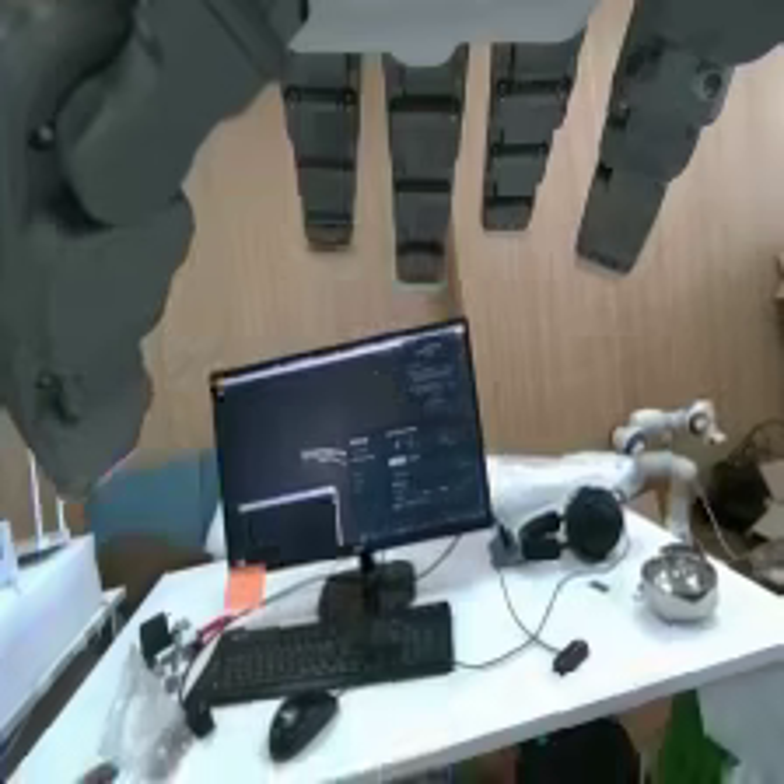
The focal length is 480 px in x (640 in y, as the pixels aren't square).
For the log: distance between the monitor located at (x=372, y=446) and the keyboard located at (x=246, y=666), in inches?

14.8 in or so.

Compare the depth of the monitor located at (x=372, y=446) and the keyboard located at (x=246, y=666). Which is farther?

Farther: the monitor

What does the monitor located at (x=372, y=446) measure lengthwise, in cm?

Roughly 53.0 cm at its longest.

